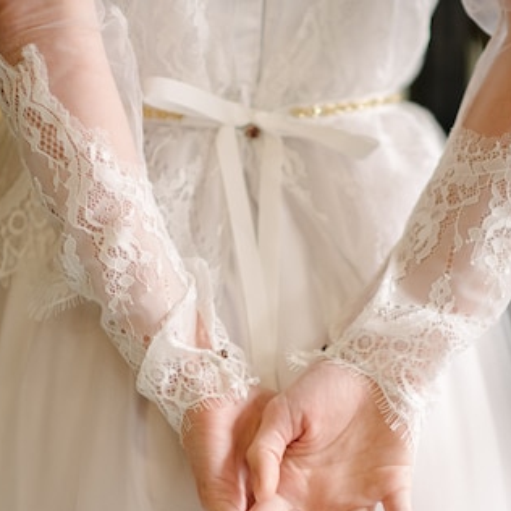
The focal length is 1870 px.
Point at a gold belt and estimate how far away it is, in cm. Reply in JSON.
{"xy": [296, 109], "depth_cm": 135.8}
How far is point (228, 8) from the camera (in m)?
1.323
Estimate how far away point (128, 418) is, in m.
1.288
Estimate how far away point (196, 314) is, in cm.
127.2
